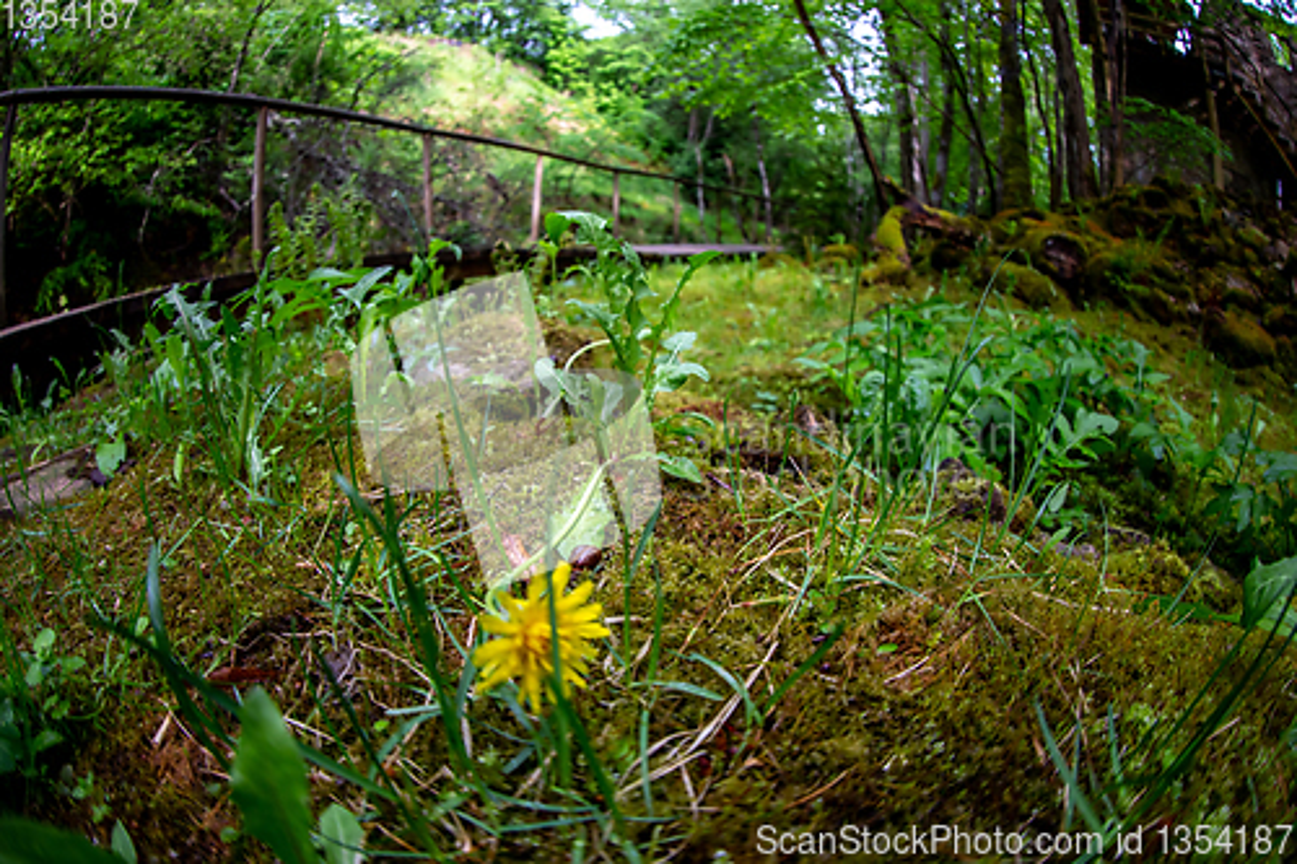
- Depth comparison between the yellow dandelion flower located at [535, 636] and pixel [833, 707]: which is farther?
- Pixel [833, 707].
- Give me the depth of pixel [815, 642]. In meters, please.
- 0.264 m.
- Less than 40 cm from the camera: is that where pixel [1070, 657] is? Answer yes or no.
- Yes.
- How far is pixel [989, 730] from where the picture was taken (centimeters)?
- 24.0 cm.
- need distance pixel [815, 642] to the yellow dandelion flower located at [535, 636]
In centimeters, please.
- 10.6 cm.
